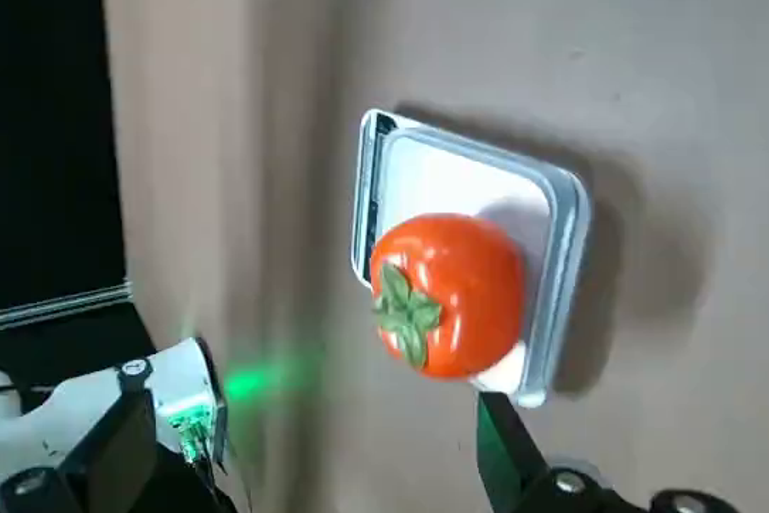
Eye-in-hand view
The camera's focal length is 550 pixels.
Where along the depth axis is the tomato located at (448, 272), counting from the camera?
25.9 centimetres
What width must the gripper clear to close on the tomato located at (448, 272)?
7.6 centimetres
